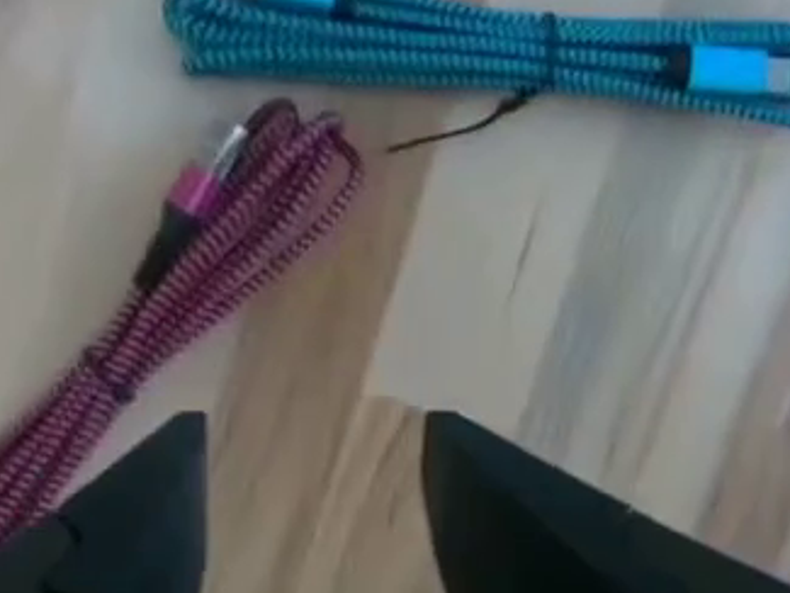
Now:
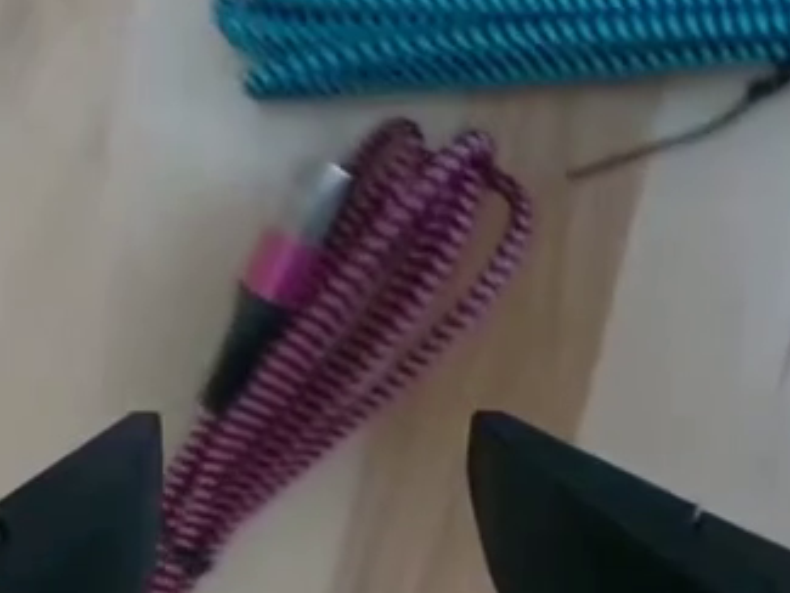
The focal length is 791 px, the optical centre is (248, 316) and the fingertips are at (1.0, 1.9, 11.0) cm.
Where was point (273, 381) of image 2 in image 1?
[186, 269]
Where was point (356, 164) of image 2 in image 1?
[253, 126]
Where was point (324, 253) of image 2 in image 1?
[226, 185]
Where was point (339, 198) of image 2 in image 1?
[239, 148]
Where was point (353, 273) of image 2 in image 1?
[246, 200]
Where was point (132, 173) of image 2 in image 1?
[88, 115]
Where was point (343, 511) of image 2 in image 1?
[227, 358]
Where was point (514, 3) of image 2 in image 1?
[361, 33]
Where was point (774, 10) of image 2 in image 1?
[514, 59]
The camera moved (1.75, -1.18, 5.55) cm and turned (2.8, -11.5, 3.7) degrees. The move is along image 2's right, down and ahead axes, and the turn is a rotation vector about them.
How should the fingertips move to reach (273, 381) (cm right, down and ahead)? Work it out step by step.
Same point in image 1: (186, 269)
Lens distortion: small
With the camera's turn undone = (186, 269) rotated by (-2.8, 11.5, -3.7) degrees = (344, 307)
Disparity in y = 307 - 381 = -74 px
Pixels from centre = 307 - 316 = -9 px
Depth = (focal length * move down - pixels from centre * move ahead) / disparity = (791 * (-1.18) - (-9) * 5.55) / (-74) = (-933.38 - (-49.95)) / (-74) = -883.43 / (-74) = 11.9 cm
Right of the camera = (x - centre x) * depth / focal length = (273 - 248) * 11.9 / 791 = 0.4 cm
Down from the camera = (y - centre y) * depth / focal length = (381 - 316) * 11.9 / 791 = 1.0 cm
From the fingertips = (right, down, depth) - fingertips = (0.4, 1.0, 11.9) - (1.0, 1.9, 11.0) = (-0.6, -0.9, 0.9) cm
Between the fingers? maybe
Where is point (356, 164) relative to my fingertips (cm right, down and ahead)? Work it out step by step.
Same point in image 1: (253, 126)
Lens distortion: small
With the camera's turn undone = (253, 126) rotated by (-2.8, 11.5, -3.7) degrees = (402, 158)
Disparity in x = 402 - 356 = 46 px
Pixels from centre = 402 - 248 = 154 px
Depth = (focal length * move right - pixels from centre * move ahead) / disparity = (791 * 1.75 - 154 * 5.55) / 46 = (1384.25 - 854.7) / 46 = 529.55 / 46 = 11.5 cm
Right of the camera = (x - centre x) * depth / focal length = (356 - 248) * 11.5 / 791 = 1.6 cm
Down from the camera = (y - centre y) * depth / focal length = (164 - 316) * 11.5 / 791 = -2.2 cm
From the fingertips = (right, down, depth) - fingertips = (1.6, -2.2, 11.5) - (1.0, 1.9, 11.0) = (0.6, -4.1, 0.5) cm
Between the fingers? no
